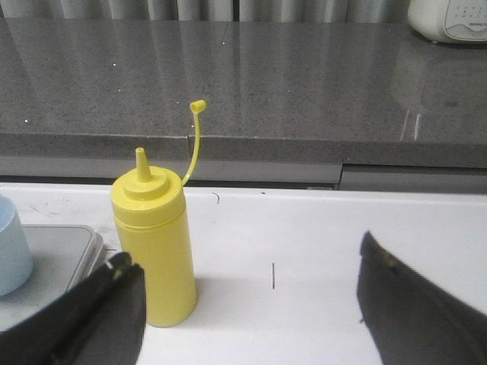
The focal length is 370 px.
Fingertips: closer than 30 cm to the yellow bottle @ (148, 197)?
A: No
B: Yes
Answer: B: Yes
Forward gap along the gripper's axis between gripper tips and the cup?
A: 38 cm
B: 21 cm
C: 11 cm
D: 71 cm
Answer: B: 21 cm
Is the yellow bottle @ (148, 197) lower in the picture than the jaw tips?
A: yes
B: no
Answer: B: no
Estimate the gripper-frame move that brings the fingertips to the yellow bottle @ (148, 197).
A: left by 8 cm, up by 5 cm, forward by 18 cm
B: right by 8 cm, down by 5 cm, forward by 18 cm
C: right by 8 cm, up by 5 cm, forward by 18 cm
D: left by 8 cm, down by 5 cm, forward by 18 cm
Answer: D: left by 8 cm, down by 5 cm, forward by 18 cm
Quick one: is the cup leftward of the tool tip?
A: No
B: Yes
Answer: B: Yes
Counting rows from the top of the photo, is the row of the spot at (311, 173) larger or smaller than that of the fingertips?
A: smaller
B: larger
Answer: A: smaller
